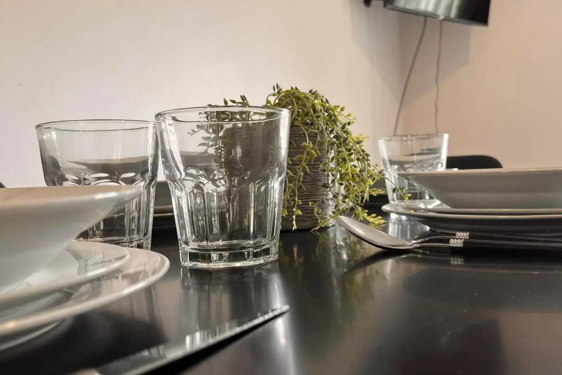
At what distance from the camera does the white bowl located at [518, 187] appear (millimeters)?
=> 718 millimeters
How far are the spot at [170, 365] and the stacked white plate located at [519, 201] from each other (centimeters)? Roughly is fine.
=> 43 centimeters
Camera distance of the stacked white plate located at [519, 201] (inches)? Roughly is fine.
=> 29 inches
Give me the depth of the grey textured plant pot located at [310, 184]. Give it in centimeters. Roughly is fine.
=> 87 centimeters
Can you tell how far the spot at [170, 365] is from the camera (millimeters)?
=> 427 millimeters
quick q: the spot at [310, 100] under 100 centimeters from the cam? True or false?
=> true
